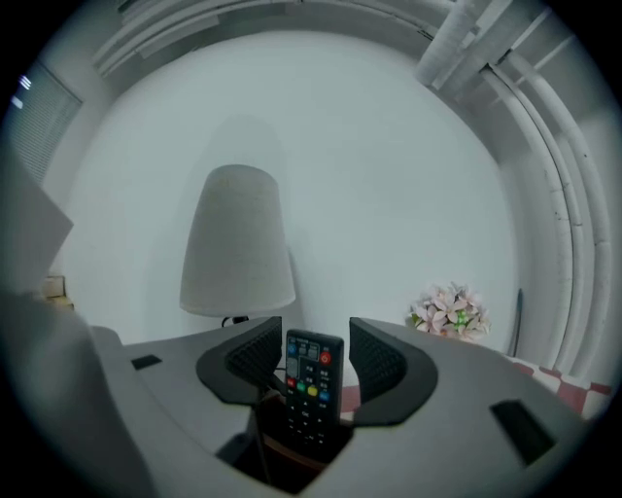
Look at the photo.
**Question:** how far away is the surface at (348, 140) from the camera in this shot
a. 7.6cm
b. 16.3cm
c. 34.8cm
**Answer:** c. 34.8cm

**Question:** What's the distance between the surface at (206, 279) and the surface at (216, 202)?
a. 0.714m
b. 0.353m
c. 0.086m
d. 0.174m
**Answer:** c. 0.086m

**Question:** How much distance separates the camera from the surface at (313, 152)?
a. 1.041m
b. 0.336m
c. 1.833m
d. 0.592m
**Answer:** b. 0.336m

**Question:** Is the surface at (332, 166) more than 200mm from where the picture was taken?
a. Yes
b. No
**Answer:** a. Yes

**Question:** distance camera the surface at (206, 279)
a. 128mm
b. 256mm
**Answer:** a. 128mm

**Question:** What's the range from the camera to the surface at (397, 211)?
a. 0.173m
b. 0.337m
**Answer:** b. 0.337m

